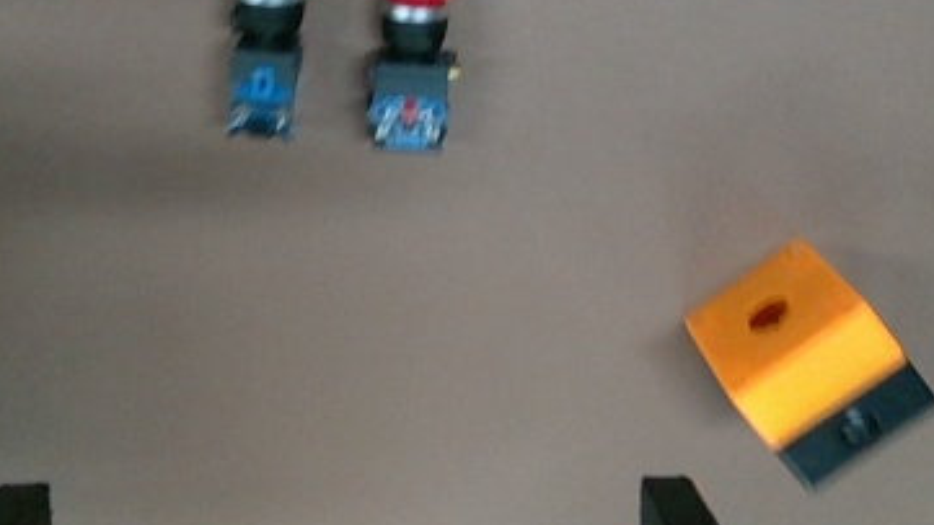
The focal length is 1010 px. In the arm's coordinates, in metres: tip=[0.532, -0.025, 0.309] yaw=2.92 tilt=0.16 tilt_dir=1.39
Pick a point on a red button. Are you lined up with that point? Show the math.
Red button: pixel (412, 58)
Spot straight below the gripper: (375, 90)
Offset right in the picture ~ 0.017 m
Offset up in the picture ~ 0.013 m
Picture right, in the arm's axes = (cos(yaw), sin(yaw)) = (cos(2.92), sin(2.92)) = (-0.976, 0.220)
Picture up, in the arm's axes = (-sin(yaw), cos(yaw)) = (-0.220, -0.976)
Move = offset right * picture right + offset up * picture up = 0.017 * (-0.976, 0.220) + 0.013 * (-0.220, -0.976) = (-0.019, -0.009) m
Target = tip + move = (0.532, -0.025) + (-0.019, -0.009) = (0.513, -0.034) m
Length of the move = sqrt((-0.019)**2 + (-0.009)**2) = 0.021 m
Lined up (within 0.02 m)? 0.021 >= 0.02, so no
